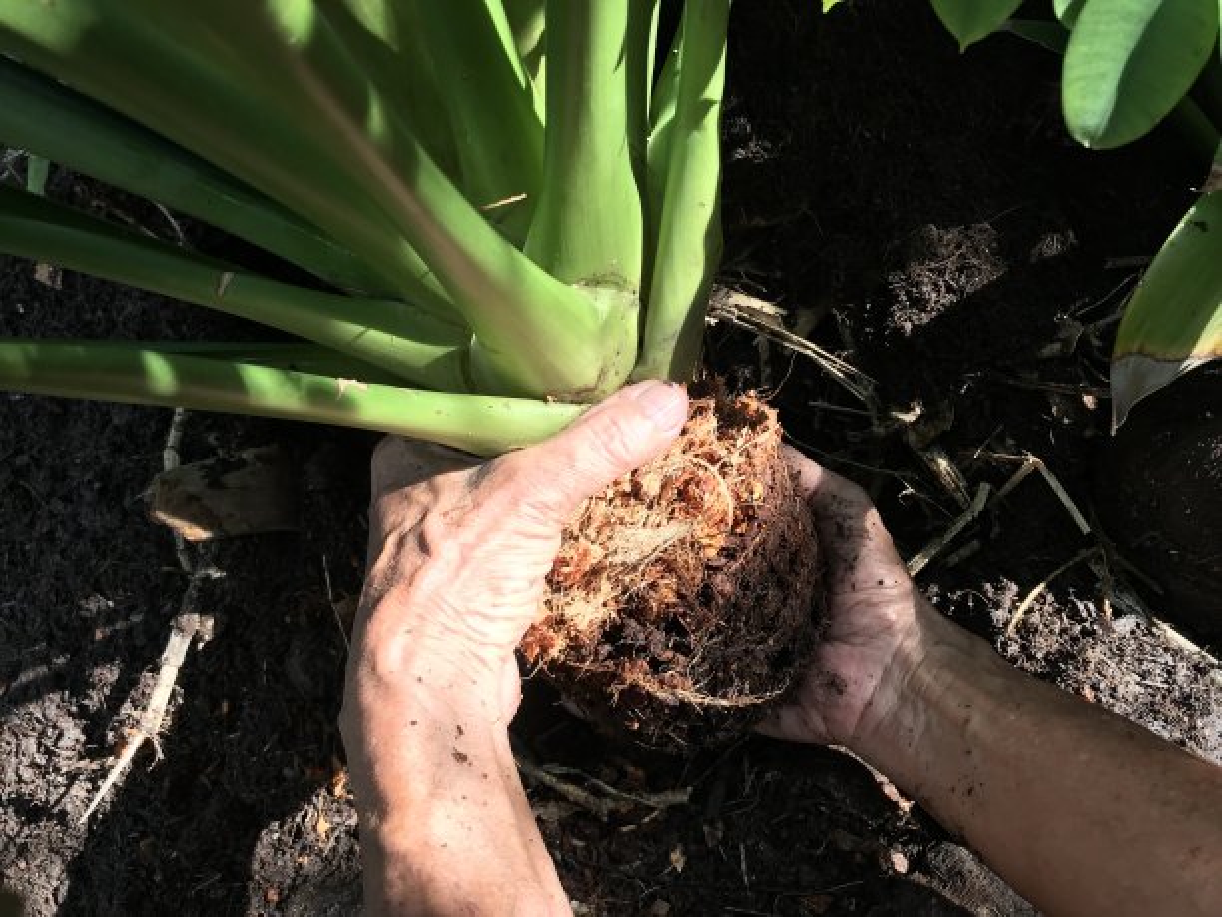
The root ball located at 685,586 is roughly 12.6 centimeters across.
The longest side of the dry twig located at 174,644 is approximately 18.7 centimeters.
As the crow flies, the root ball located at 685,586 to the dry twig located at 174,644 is 26.6 centimeters.
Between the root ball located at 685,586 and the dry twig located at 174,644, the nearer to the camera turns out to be the root ball.
